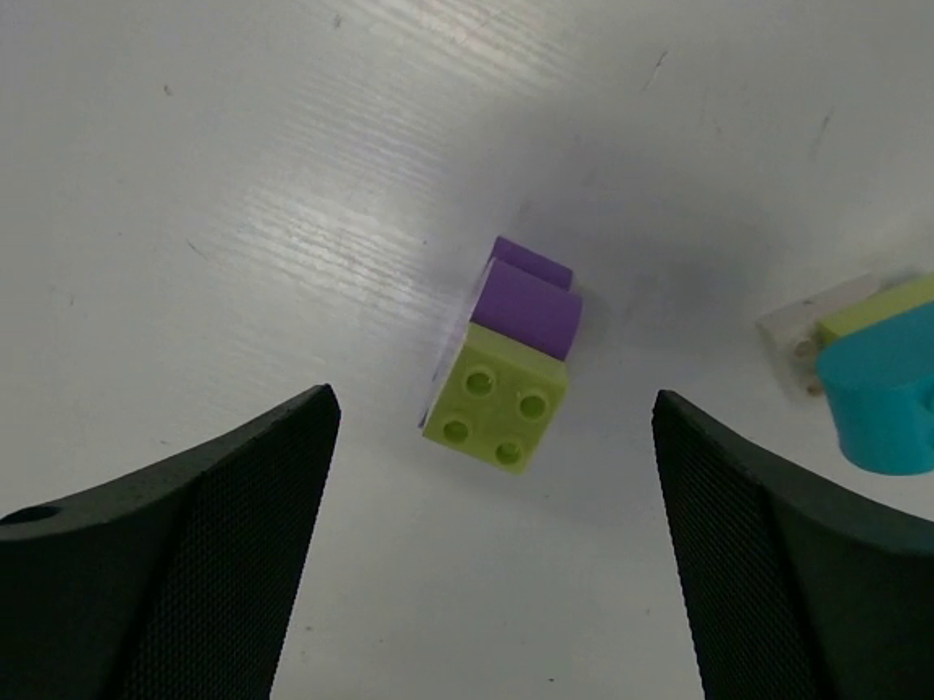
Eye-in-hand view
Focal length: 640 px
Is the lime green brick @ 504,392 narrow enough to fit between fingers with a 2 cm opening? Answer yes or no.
No
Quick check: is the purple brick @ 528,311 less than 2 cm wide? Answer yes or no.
No
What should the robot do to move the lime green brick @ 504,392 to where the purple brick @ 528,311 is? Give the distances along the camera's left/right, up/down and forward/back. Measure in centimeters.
Right 0.7 cm, up 2.3 cm and forward 1.6 cm
